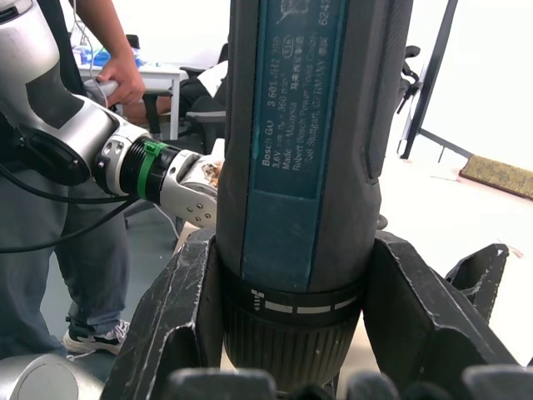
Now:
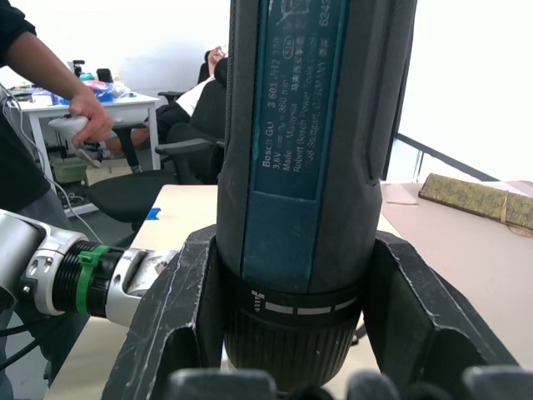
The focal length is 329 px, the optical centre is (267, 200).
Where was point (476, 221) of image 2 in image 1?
[517, 200]
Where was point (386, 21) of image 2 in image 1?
on the gripper
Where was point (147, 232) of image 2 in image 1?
hidden
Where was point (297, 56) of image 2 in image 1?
moved
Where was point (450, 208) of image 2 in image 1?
[491, 188]
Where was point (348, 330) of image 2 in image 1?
on the gripper
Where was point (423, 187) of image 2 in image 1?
[465, 167]
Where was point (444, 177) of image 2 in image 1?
[486, 159]
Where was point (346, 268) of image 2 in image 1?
on the gripper
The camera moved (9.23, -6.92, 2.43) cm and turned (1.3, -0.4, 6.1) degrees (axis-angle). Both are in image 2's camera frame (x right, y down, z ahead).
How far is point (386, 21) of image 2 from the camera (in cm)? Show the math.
Match in image 1: it moves with the camera, so can't triangulate
Depth ≈ 5.7 cm
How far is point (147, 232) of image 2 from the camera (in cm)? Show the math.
Match in image 1: hidden, so can't triangulate
Depth ≈ 48.4 cm
